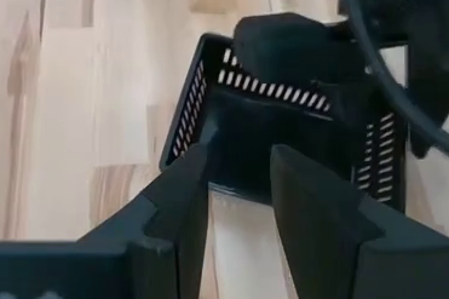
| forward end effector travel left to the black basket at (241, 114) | 21.6cm |
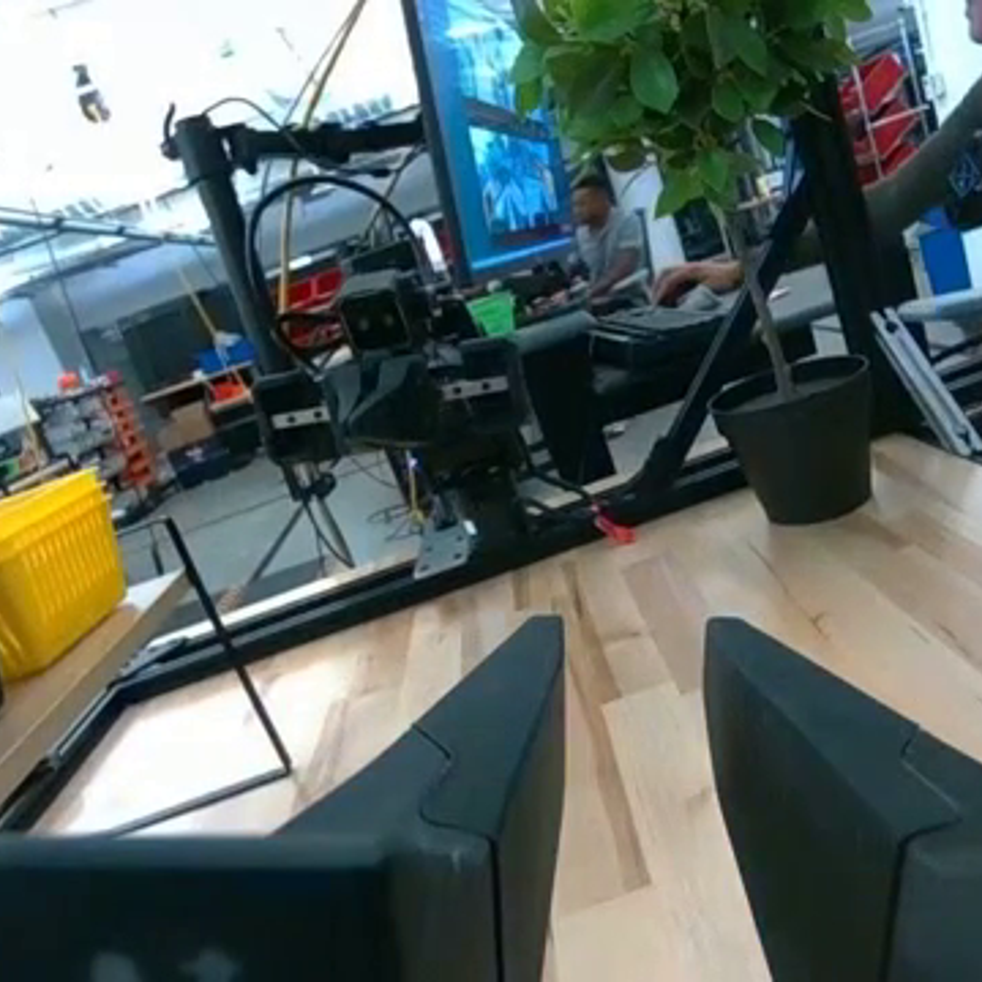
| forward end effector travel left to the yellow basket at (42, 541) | 30.7cm |
